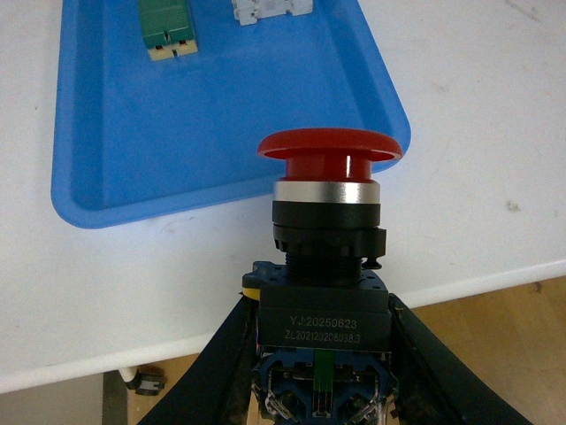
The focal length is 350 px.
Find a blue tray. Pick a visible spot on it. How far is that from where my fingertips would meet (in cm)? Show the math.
Where the fingertips would meet: at (313, 292), depth ≈ 10.2 cm
Blue tray: at (157, 137), depth ≈ 29.9 cm
Ahead = object depth − fingertip depth = 29.9 − 10.2 = 19.7 cm
Right of the fingertips ≈ -11.5 cm
Down from the fingertips ≈ -8.9 cm
Total distance = √(ahead² + right² + down²) = √(19.7² + (-11.5)² + (-8.9)²) = 24.5 cm
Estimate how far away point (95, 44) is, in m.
0.326
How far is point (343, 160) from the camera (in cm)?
8.3
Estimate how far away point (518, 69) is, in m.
0.315
